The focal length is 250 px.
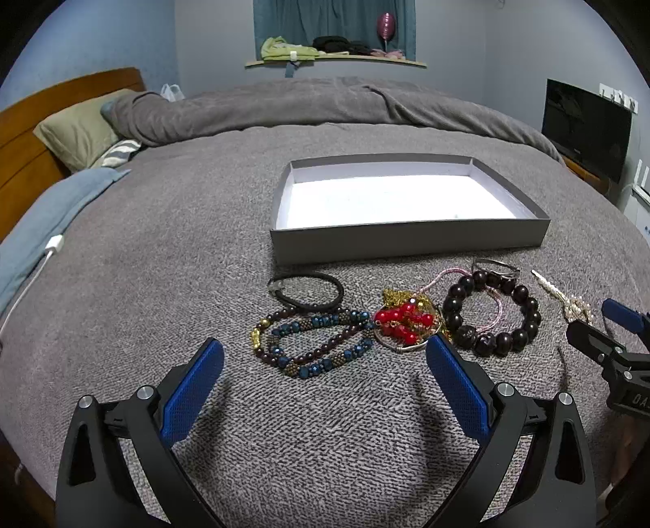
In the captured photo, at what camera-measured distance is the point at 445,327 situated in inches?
5.70

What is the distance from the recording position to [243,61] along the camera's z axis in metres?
1.535

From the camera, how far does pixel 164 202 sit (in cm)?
33.6

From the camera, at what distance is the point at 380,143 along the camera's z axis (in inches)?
18.97

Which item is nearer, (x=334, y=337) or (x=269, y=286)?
(x=334, y=337)

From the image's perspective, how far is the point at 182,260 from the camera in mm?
225

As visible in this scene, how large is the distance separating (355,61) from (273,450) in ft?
8.102

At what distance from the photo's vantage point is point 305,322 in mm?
162

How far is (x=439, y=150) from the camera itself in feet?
1.486

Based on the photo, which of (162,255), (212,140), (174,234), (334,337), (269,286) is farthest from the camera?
(212,140)

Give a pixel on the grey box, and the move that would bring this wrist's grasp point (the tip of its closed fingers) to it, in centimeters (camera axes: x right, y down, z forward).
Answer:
[406, 240], offset (6.6, -5.7, 6.2)

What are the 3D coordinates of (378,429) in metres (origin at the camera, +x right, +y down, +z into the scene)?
(0.026, 0.079, 0.102)

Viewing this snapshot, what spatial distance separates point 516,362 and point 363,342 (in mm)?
104

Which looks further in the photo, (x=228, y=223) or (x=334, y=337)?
(x=228, y=223)

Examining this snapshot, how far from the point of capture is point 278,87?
0.887m

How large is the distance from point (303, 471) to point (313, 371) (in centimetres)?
5.7

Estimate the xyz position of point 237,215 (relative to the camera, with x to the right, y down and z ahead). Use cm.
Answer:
(-10.4, -6.2, 28.0)

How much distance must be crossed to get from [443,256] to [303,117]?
654 mm
